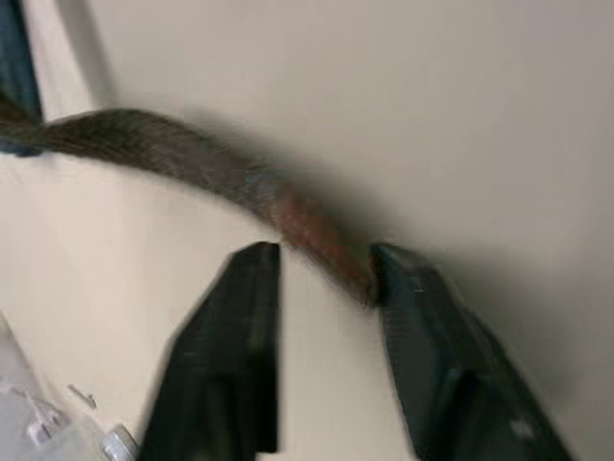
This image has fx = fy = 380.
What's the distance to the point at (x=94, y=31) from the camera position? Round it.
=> Around 6in
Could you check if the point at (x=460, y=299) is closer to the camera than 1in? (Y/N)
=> N
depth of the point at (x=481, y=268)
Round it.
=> Around 3in
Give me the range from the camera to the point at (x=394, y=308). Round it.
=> Around 3in
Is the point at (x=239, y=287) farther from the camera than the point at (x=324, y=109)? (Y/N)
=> N
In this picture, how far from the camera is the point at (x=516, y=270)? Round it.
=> Around 3in
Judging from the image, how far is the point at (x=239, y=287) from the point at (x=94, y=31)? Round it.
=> Around 6in
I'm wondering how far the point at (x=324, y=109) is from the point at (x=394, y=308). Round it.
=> Around 2in
